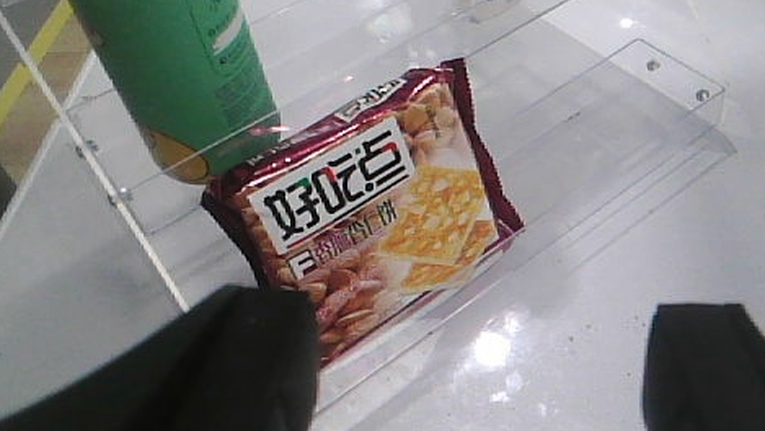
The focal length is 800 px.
Not the length, the width: how wide is the red snack bag @ 371,213?
A: 14cm B: 9cm
=> A: 14cm
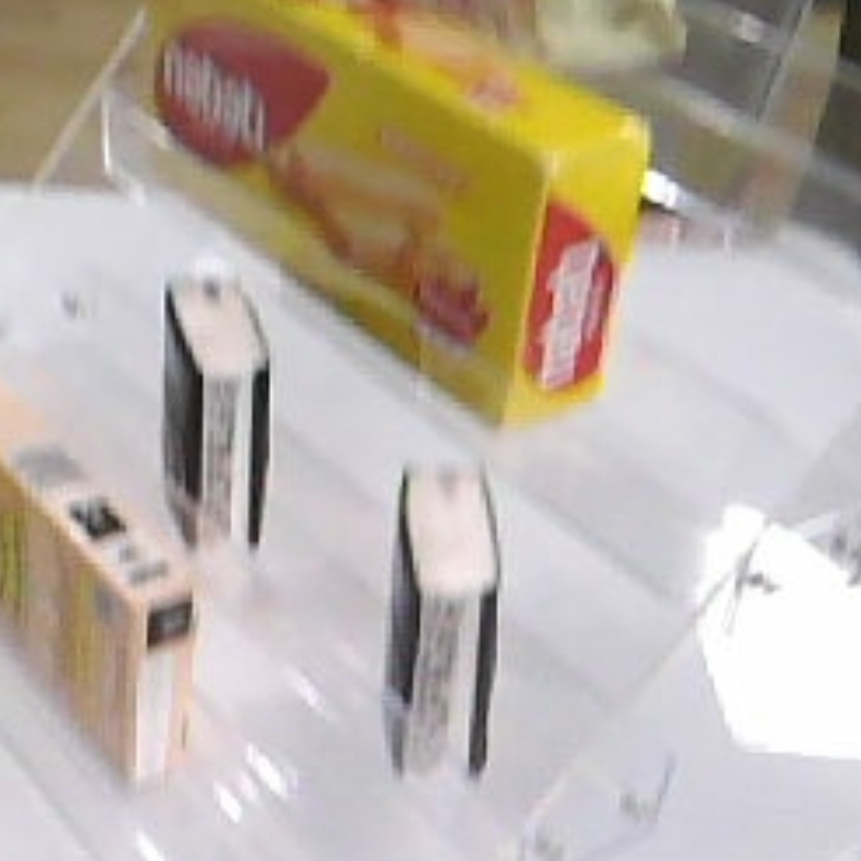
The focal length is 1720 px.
Not the length, the width: how wide is the yellow-and-red box @ 442,183?
A: 9cm B: 17cm C: 2cm D: 4cm
=> A: 9cm
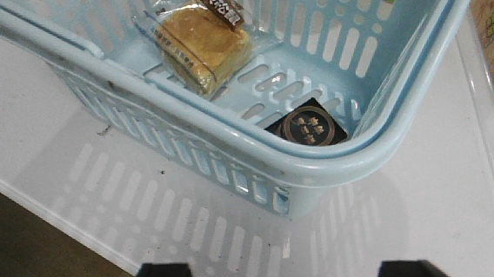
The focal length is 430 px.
Not the length, the width: how wide is the bread?
A: 14cm B: 8cm C: 5cm D: 3cm
=> B: 8cm
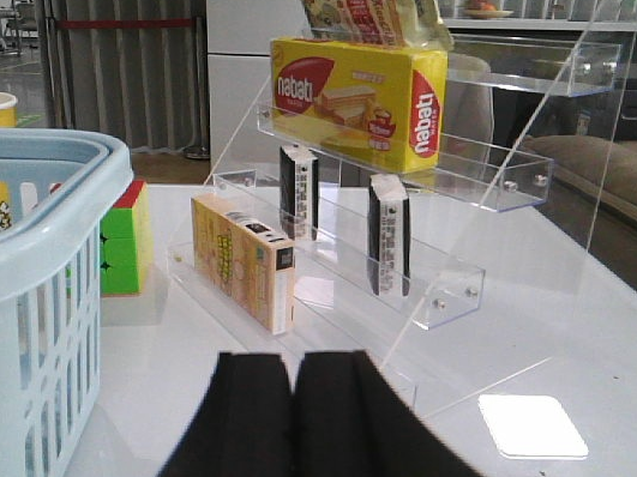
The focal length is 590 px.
Not the length, the width: how wide is the yellowish carton @ 355,100?
A: 4cm B: 9cm C: 6cm D: 14cm
=> B: 9cm
